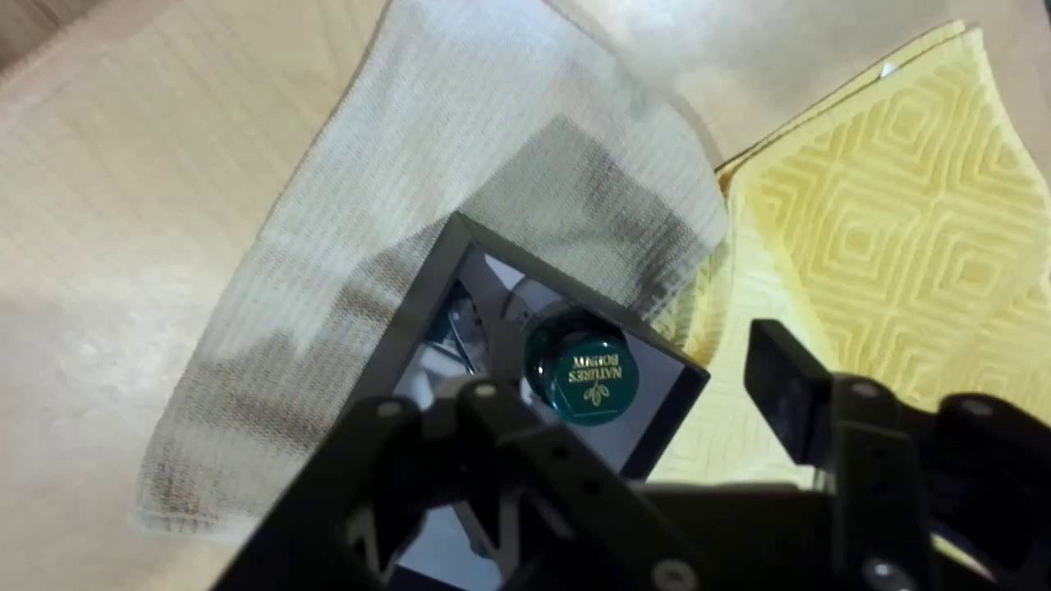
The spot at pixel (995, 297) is 0.018 meters above the table.
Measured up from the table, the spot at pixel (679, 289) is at 0.031 meters.
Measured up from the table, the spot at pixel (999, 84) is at 0.000 meters.
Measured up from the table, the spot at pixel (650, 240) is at 0.019 meters.
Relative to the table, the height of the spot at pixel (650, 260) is 0.019 meters.
